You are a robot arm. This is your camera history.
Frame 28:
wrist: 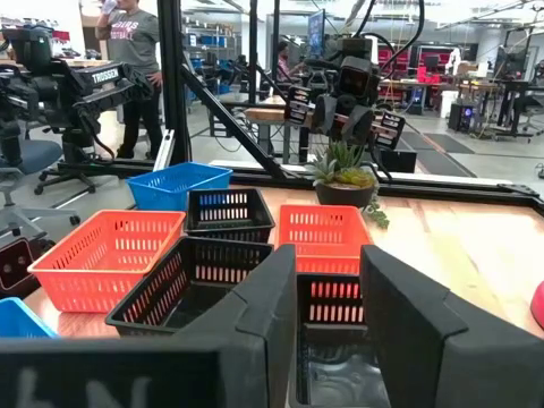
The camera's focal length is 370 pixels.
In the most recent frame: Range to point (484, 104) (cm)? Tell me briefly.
That's 404 cm.
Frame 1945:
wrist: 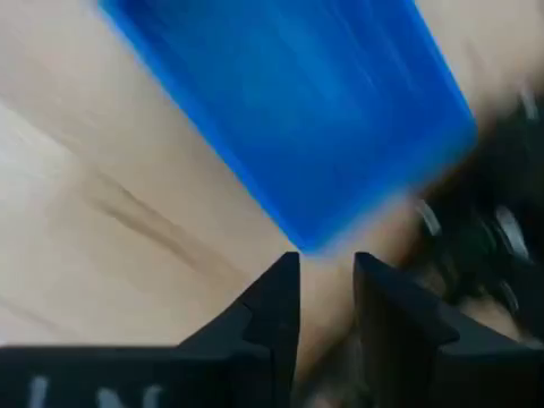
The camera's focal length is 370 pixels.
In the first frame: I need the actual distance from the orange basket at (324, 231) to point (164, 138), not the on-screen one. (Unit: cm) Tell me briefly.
I get 42 cm.
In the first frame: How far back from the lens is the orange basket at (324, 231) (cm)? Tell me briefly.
Somewhere near 52 cm.
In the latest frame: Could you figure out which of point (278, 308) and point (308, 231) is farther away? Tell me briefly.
Point (308, 231) is further.
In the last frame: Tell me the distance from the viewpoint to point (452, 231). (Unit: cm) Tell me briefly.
That's 25 cm.
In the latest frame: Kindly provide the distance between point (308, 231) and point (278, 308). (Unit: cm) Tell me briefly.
approx 18 cm
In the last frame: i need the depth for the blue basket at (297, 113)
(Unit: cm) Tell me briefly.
Roughly 24 cm from the viewpoint.
